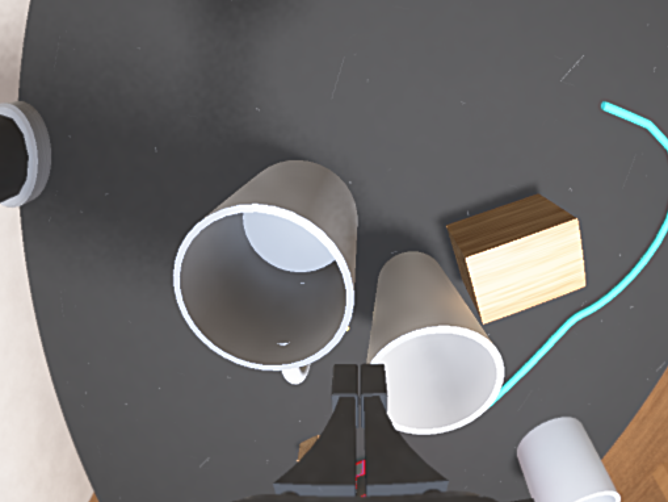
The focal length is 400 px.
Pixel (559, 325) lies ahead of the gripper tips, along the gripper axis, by 5.1 inches.
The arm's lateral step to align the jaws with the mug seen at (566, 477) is 7.3 inches to the right.
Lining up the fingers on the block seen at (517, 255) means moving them 3.6 inches to the right and 1.0 inches up.
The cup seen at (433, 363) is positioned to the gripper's right.
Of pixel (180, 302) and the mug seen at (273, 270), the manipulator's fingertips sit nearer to pixel (180, 302).
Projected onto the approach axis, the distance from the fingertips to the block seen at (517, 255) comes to 2.9 inches.
